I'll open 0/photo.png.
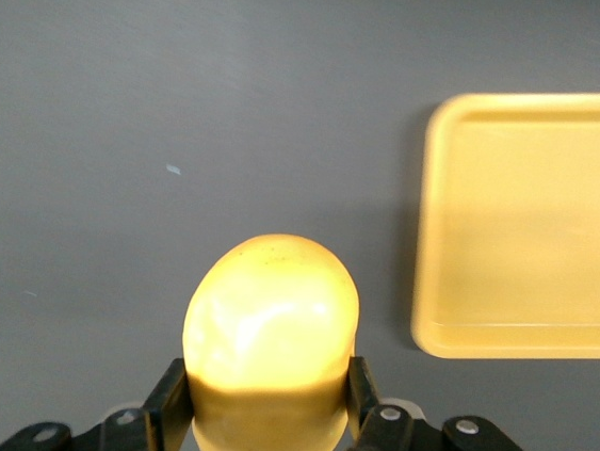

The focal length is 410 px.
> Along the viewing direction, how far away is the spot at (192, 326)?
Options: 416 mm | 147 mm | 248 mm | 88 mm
147 mm
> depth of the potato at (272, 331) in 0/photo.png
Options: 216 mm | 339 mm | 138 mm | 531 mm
138 mm
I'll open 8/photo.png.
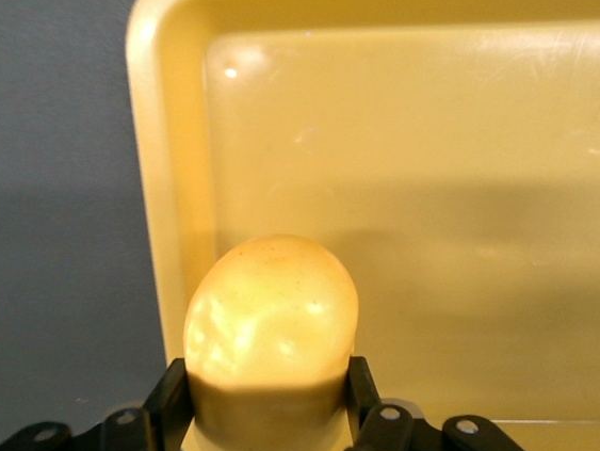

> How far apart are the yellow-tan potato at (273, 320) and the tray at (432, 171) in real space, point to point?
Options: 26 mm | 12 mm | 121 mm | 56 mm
121 mm
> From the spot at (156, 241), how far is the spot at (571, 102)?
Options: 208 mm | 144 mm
208 mm
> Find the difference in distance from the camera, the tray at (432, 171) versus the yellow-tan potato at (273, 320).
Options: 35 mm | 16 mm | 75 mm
75 mm
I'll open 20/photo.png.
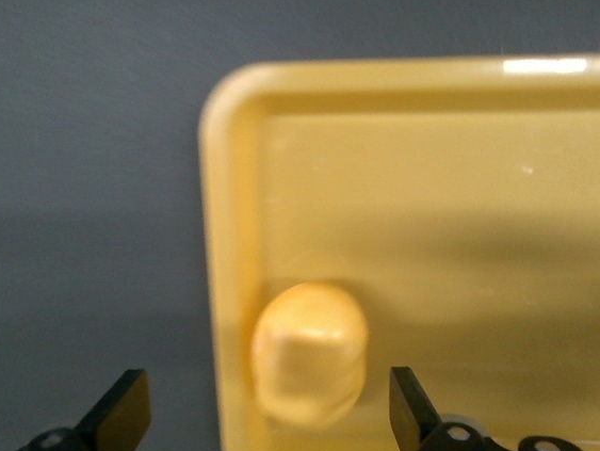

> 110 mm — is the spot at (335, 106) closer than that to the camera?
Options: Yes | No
No
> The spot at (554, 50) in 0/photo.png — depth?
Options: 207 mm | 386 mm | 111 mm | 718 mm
386 mm
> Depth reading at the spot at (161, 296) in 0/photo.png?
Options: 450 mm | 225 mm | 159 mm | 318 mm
450 mm
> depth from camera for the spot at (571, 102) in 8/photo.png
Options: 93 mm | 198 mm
198 mm
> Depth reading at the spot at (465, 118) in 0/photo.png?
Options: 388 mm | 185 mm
388 mm
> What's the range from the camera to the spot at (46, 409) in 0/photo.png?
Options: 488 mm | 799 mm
488 mm
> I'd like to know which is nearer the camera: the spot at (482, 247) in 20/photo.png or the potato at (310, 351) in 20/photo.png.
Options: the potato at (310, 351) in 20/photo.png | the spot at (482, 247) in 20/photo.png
the potato at (310, 351) in 20/photo.png
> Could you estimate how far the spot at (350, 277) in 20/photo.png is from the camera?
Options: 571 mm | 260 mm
260 mm
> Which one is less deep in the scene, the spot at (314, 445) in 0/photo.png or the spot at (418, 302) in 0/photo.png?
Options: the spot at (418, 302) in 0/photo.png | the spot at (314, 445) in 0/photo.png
the spot at (314, 445) in 0/photo.png
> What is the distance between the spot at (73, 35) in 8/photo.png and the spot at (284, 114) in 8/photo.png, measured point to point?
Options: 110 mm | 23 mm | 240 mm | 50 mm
110 mm
